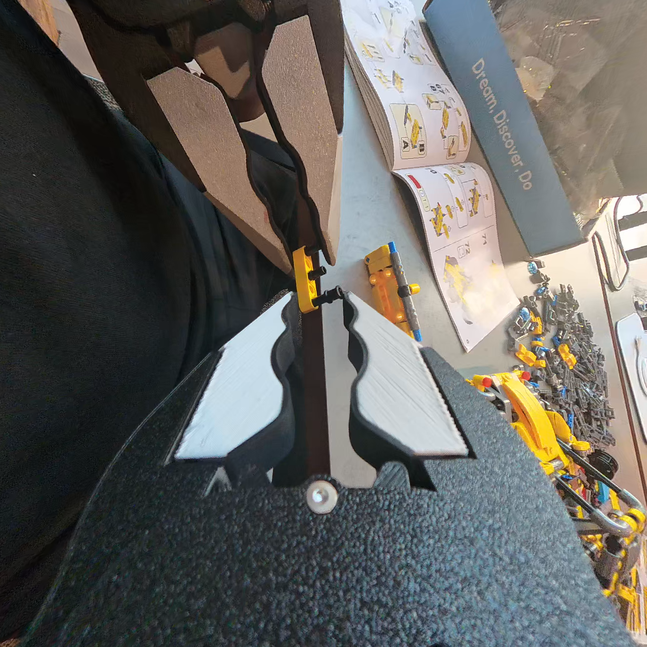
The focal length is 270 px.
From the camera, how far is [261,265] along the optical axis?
0.968ft

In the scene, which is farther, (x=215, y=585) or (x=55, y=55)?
(x=55, y=55)

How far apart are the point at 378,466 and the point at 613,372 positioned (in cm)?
60.0

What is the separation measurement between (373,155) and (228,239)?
0.153 m

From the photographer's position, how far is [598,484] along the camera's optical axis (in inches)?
13.65

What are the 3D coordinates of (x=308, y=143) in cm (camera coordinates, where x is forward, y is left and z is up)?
(12.3, 0.7, 8.2)

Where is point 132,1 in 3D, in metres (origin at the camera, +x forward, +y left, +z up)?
(0.090, 0.063, 0.107)

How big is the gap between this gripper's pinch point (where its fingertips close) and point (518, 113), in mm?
332

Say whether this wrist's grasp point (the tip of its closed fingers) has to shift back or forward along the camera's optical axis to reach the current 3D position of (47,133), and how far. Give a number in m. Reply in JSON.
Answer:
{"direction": "back", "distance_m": 0.055}

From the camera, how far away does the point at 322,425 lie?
0.591 ft

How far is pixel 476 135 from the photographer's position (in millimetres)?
337

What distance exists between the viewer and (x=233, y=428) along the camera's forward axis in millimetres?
69

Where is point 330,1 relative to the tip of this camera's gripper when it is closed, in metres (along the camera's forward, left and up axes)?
(-0.049, -0.003, 0.109)

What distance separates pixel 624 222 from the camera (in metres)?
1.544

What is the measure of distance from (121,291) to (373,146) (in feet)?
0.753

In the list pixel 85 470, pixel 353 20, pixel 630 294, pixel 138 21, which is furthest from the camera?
pixel 630 294

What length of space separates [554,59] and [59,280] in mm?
480

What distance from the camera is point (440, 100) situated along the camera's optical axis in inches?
10.69

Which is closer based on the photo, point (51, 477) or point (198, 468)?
point (198, 468)

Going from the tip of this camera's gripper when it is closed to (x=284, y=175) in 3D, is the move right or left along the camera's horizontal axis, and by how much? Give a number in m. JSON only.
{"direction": "left", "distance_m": 0.038}

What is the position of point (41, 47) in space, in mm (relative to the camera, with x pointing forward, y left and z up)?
(108, 112, 110)

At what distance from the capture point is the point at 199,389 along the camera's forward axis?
7.9 cm

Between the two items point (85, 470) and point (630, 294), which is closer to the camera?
point (85, 470)

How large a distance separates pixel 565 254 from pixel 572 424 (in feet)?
0.848

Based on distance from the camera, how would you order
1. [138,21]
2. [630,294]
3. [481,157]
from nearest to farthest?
[138,21], [481,157], [630,294]

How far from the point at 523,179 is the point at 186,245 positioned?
0.377 metres

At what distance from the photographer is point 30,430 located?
0.287ft
